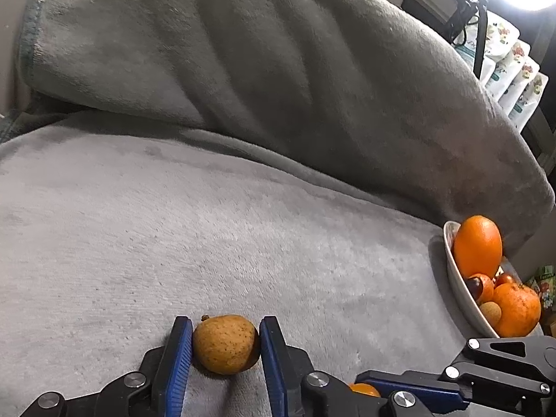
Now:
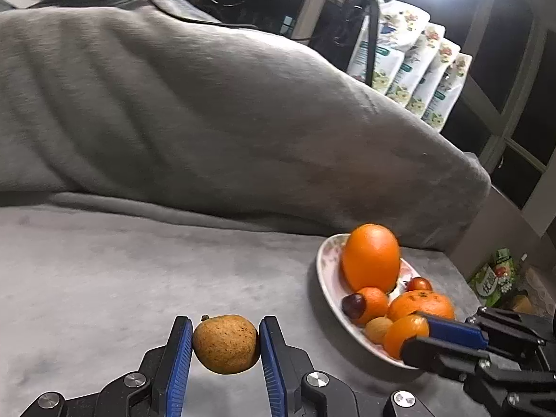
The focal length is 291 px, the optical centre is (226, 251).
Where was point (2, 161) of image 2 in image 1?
[132, 79]
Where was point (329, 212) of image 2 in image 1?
[442, 199]
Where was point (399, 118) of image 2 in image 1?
[506, 125]
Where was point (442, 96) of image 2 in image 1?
[519, 109]
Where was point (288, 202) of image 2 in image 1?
[415, 183]
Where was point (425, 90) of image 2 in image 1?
[508, 101]
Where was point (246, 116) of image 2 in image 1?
[407, 92]
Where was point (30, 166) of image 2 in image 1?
[167, 91]
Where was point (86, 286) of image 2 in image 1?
[251, 235]
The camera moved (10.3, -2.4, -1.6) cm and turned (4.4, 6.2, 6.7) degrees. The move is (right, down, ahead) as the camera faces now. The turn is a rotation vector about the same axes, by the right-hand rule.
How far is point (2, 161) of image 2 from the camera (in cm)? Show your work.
Match in image 1: (132, 79)
Lens distortion: too large to triangulate
Depth by eye: about 20.1 cm
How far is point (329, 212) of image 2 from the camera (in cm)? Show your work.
Match in image 1: (442, 199)
Lens distortion: too large to triangulate
Depth by eye: about 33.1 cm
